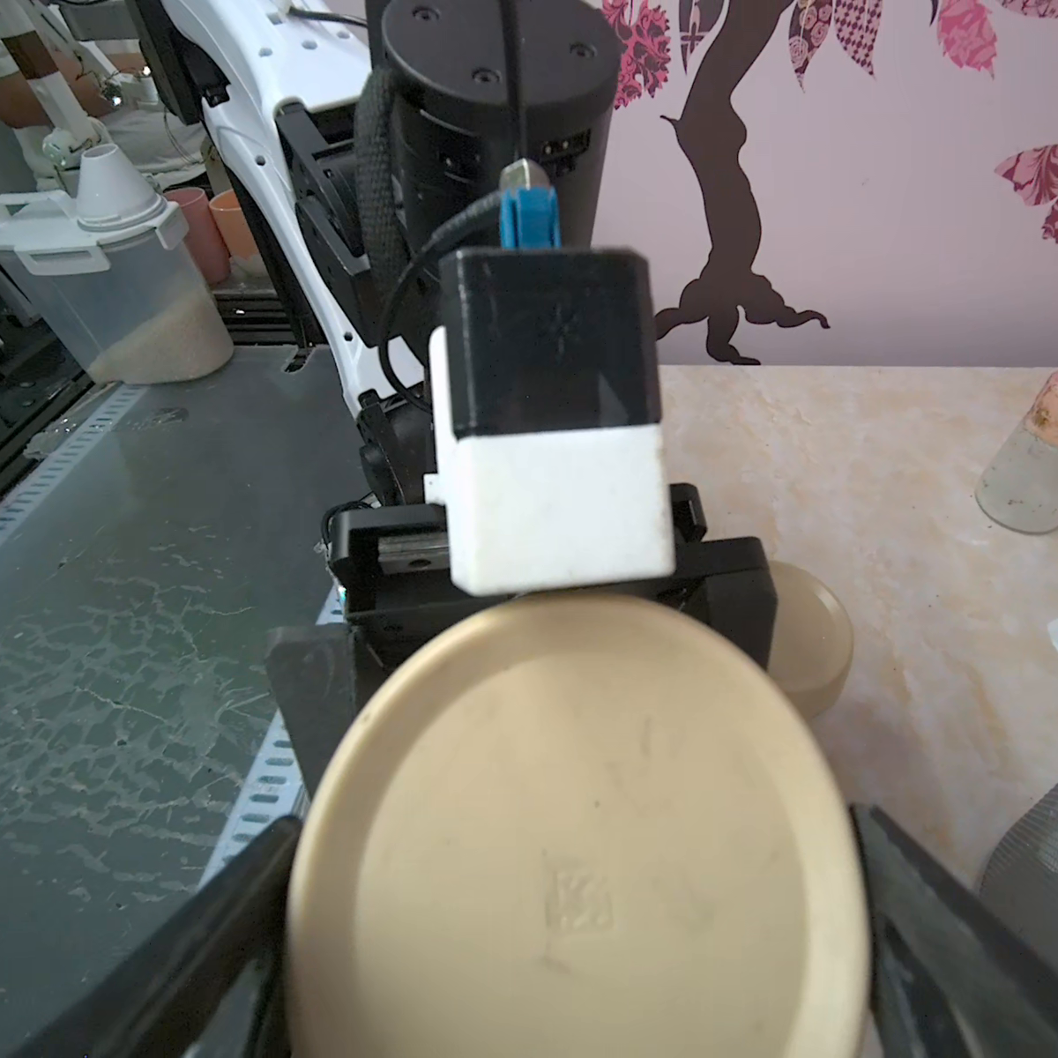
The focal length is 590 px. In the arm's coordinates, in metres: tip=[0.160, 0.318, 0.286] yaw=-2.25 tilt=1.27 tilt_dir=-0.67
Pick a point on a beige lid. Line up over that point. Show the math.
Beige lid: pixel (579, 857)
Going straight down, the gripper lands at: (583, 847)
Gap right in the picture ≈ 0.000 m
Gap up in the picture ≈ -0.005 m
Picture right, in the arm's axes = (cos(yaw), sin(yaw)) = (cos(-2.25), sin(-2.25)) = (-0.628, -0.778)
Picture up, in the arm's axes = (-sin(yaw), cos(yaw)) = (0.778, -0.628)
Move = gap right * picture right + gap up * picture up = 0.000 * (-0.628, -0.778) + (-0.005) * (0.778, -0.628) = (-0.004, 0.003) m
Goal = tip + move = (0.160, 0.318) + (-0.004, 0.003) = (0.156, 0.321) m
Length of the move = sqrt((-0.004)^2 + 0.003^2) = 0.005 m
Lined up already (within 0.02 m)? 0.005 < 0.02, so yes
